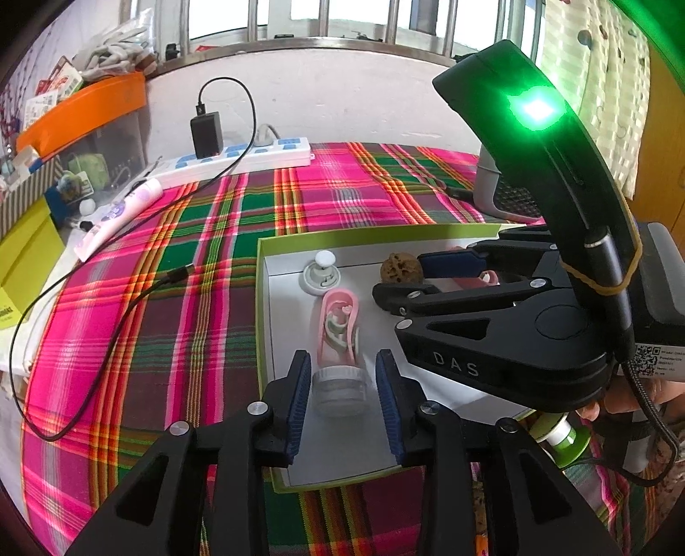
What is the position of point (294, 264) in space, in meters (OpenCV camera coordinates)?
(-0.034, -0.019, 0.186)

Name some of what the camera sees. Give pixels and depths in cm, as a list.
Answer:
- green-rimmed box (260,299): 13.8 cm
- small jar (341,387): 11.0 cm

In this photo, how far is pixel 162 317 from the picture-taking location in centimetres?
16.0

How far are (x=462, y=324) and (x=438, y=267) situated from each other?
0.095 meters

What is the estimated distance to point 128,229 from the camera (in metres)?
0.232

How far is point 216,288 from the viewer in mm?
180

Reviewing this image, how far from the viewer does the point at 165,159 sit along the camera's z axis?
42.6cm

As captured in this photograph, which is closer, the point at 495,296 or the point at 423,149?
the point at 495,296

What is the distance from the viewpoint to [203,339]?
0.152 metres

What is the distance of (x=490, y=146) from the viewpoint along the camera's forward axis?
5.2 cm

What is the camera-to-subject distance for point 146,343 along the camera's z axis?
14.4cm

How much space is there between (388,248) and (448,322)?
0.112 m

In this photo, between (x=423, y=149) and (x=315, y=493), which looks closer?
(x=315, y=493)

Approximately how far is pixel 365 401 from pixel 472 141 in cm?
68.0

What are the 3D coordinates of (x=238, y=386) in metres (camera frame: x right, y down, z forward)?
(-0.059, 0.054, 0.134)

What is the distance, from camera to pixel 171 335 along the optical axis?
0.496ft

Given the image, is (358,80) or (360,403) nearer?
(360,403)

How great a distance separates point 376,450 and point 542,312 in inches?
3.88
